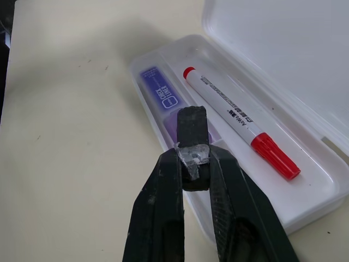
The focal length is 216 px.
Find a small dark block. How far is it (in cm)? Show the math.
Location: (192, 131)
Endpoints: (177, 127), (207, 124)
Size in pixels = sqrt((207 - 177)**2 + (127 - 124)**2) = 30 px
True size ~ 1.4 cm
Depth = focal length * true size / size in pixels = 216 * 1.4 / 30 = 10.1 cm
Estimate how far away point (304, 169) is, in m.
0.14
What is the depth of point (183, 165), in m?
0.09
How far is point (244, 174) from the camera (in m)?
0.07
